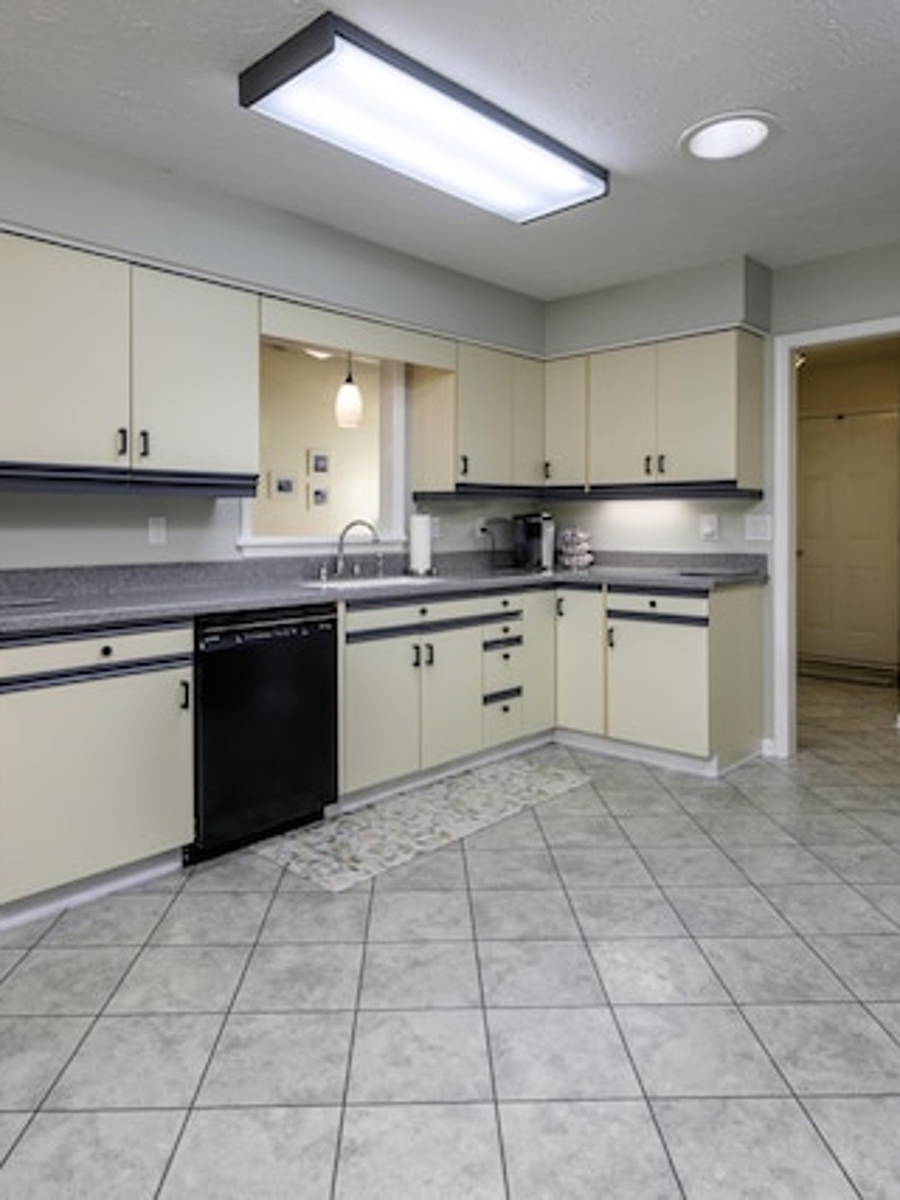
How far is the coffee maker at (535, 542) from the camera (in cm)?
478.5
